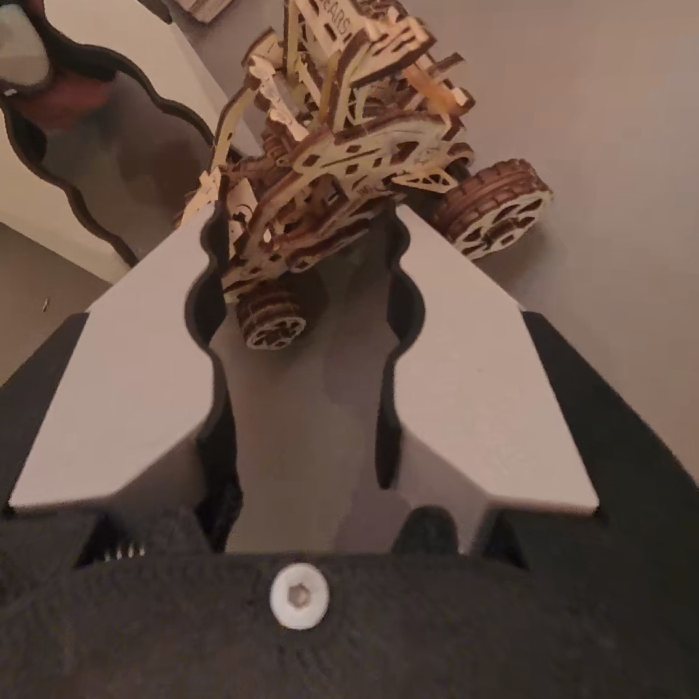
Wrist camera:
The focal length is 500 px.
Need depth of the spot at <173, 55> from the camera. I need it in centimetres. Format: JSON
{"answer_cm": 15.0}
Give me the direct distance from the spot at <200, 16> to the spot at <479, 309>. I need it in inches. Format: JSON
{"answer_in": 8.5}
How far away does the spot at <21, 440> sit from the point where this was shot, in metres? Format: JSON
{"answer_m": 0.068}
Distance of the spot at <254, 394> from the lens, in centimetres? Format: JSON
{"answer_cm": 18.1}
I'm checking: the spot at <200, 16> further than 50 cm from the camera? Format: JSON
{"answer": false}
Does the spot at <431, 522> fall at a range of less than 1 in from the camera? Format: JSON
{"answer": false}
